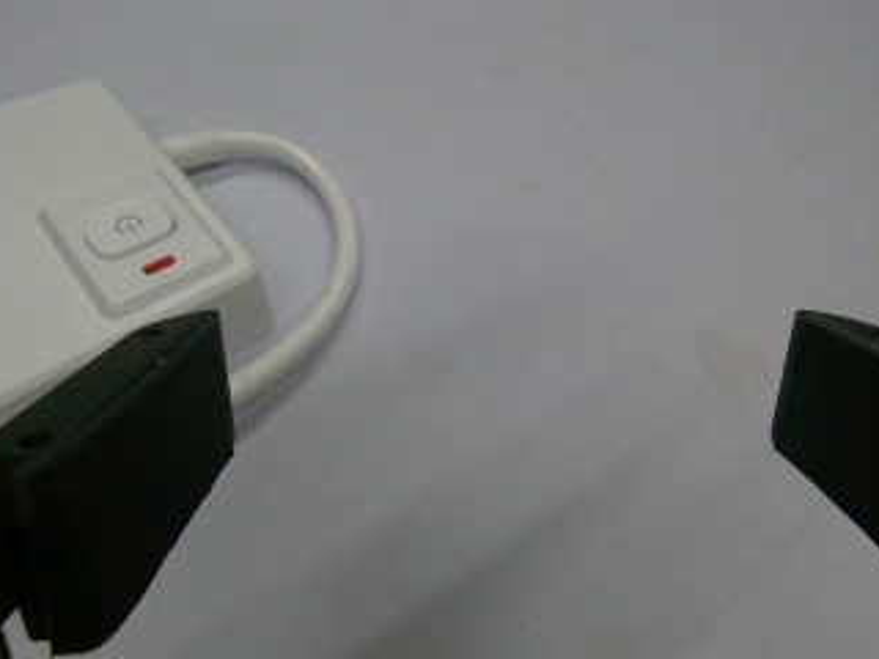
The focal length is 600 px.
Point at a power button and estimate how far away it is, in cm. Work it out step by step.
Pixel: (135, 223)
Edges: (89, 246), (165, 208)
Span in pixels = √((165 − 89)² + (246 − 208)²) = 85 px
True span ≈ 1.8 cm
Depth = focal length × true span ÷ span in pixels = 600 × 1.8 ÷ 85 = 12.7 cm
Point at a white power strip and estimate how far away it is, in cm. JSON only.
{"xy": [59, 243], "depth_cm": 13.1}
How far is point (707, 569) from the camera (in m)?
0.134
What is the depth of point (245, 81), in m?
0.210
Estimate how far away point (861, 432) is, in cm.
7.9
